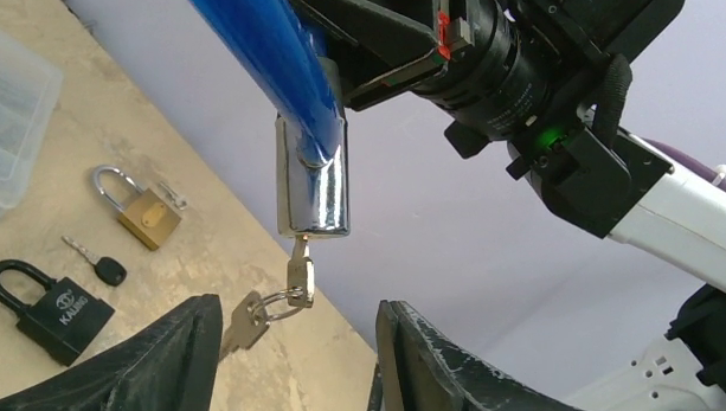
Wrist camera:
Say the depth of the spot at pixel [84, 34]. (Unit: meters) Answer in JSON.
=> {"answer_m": 0.66}
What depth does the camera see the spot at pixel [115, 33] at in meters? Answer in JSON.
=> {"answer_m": 0.74}
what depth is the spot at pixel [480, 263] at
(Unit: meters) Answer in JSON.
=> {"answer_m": 0.75}
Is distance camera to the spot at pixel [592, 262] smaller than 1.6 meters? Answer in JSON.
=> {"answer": true}
